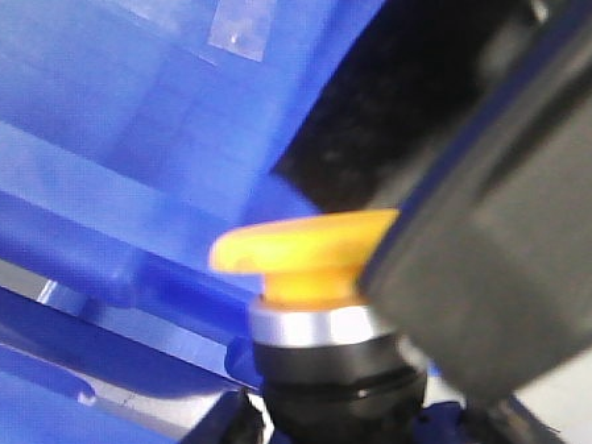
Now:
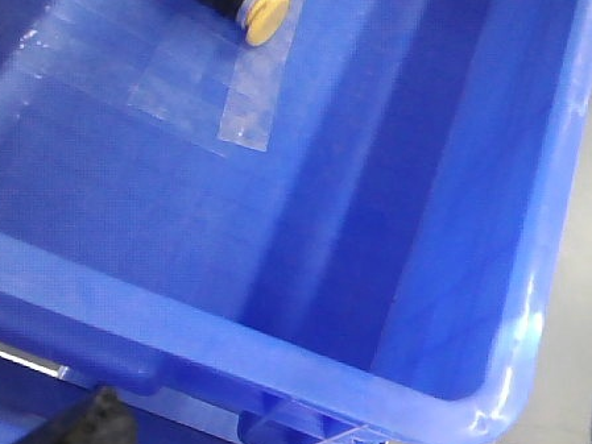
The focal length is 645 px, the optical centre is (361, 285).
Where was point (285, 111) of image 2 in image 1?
[284, 18]
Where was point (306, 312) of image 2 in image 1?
hidden
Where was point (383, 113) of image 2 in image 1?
hidden
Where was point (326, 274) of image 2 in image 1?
hidden
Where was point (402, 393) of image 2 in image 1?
hidden
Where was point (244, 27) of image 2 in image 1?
out of view
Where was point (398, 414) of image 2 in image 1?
hidden
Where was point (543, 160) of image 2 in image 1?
hidden
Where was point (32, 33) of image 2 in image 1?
out of view
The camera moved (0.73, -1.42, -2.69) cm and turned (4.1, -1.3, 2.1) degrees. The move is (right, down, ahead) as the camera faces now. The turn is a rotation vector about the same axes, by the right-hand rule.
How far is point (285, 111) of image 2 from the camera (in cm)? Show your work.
Match in image 1: (284, 18)
Lens distortion: small
Without the rotation = (284, 18) rotated by (-4.1, 1.3, -2.1) degrees = (292, 74)
Parallax in y = 74 − 111 = -37 px
Pixels from centre = 74 − 285 = -211 px
Depth = (focal length × move down − pixels from centre × move ahead) / parallax = (645 × (-1.42) − (-211) × (-2.69)) / (-37) = (-915.9 − 567.59) / (-37) = -1483.49 / (-37) = 40.1 cm
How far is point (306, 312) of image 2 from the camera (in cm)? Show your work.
Match in image 1: hidden, so can't triangulate
Depth by eye ≈ 36.6 cm
